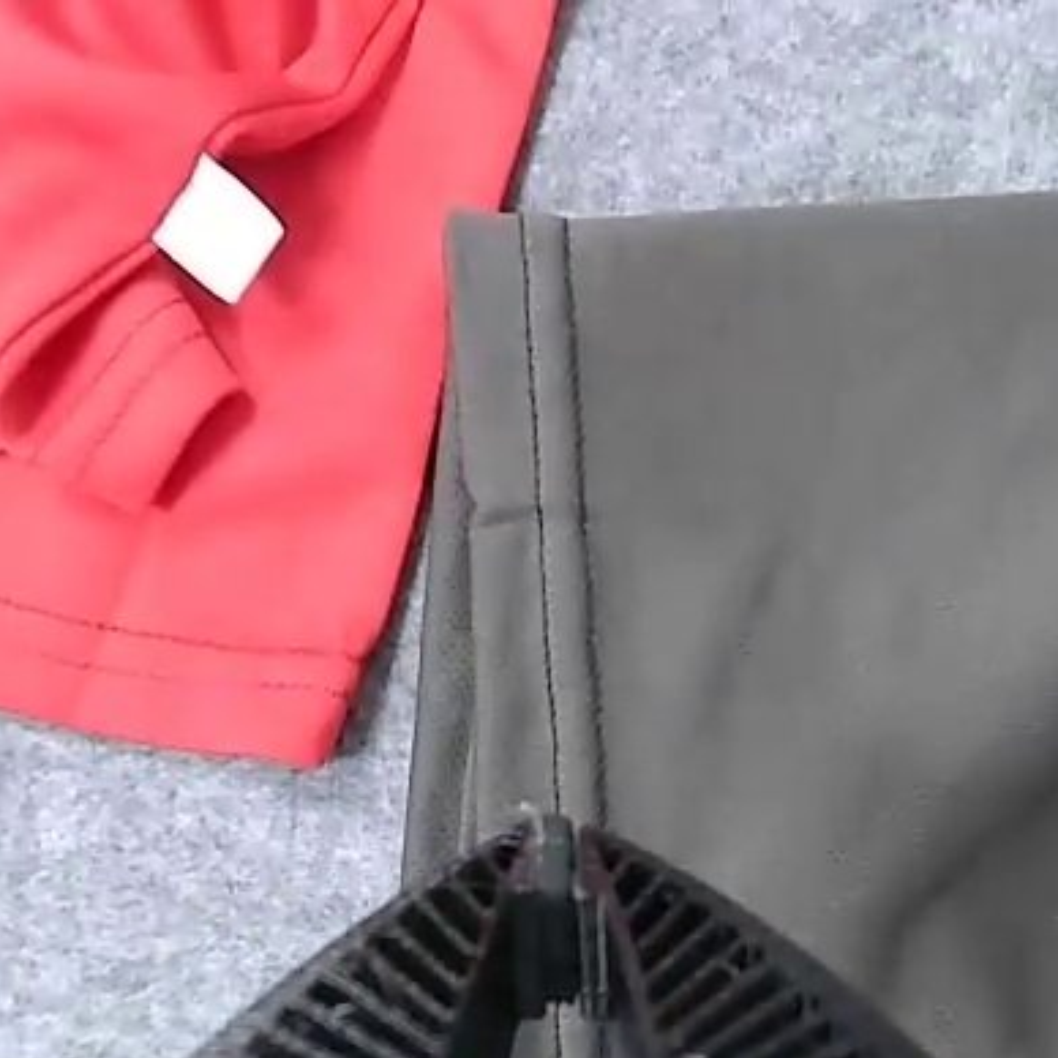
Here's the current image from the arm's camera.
**Question:** Which side of the image centre has room free of the olive shirt at x=1004, y=683, left or right?
**Answer:** Left

**Question:** If the camera turned away from the red shirt at x=50, y=274 by mistake, from which edge of the view would the red shirt at x=50, y=274 leave, right or left?
**Answer:** Left

